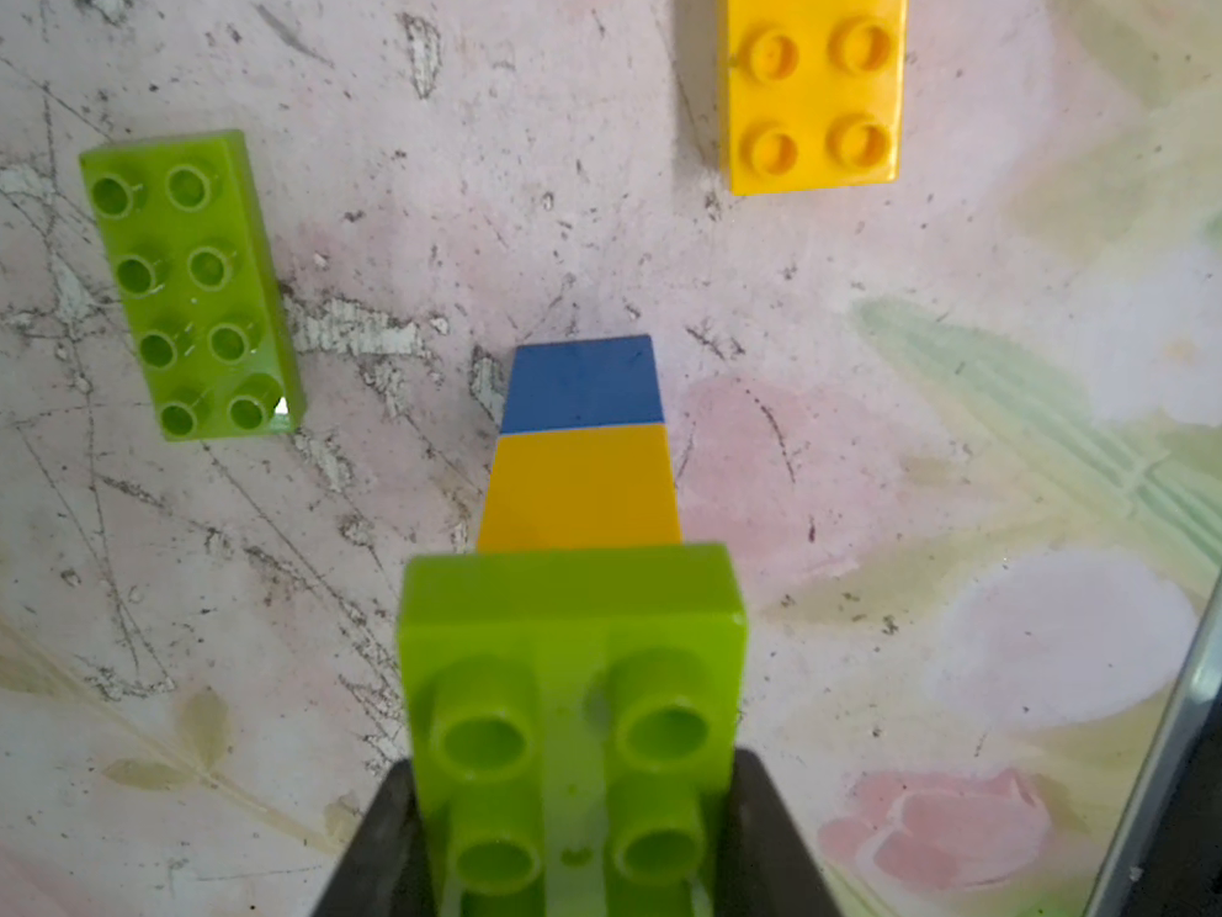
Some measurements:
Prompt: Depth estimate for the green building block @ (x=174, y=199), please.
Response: It's about 16.8 centimetres away.

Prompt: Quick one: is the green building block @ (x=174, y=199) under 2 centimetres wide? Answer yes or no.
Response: No.

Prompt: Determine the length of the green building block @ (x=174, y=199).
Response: Probably 6.2 centimetres.

